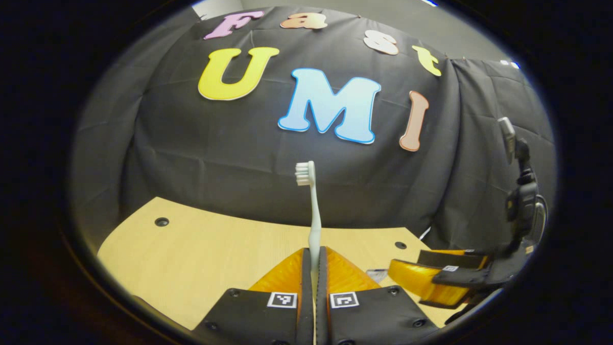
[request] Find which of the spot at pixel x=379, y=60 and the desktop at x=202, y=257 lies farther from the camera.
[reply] The spot at pixel x=379, y=60 sits farther back.
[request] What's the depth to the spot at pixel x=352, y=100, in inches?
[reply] Looks like 24.4 in.
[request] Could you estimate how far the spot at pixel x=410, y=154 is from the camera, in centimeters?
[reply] Around 69.2 cm.
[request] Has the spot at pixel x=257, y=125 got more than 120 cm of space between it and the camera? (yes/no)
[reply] No
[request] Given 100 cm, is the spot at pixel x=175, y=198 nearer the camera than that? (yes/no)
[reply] Yes
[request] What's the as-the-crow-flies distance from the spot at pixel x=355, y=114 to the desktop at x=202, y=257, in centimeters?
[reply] Looks like 80.8 cm.
